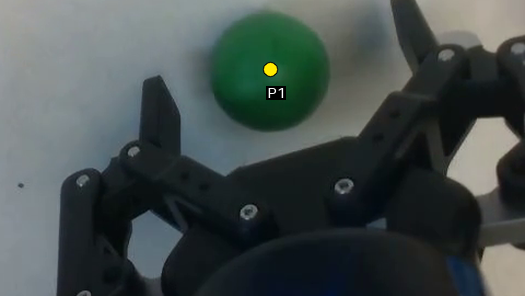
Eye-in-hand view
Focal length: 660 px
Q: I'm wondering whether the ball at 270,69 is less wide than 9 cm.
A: yes
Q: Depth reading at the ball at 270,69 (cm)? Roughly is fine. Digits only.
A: 22
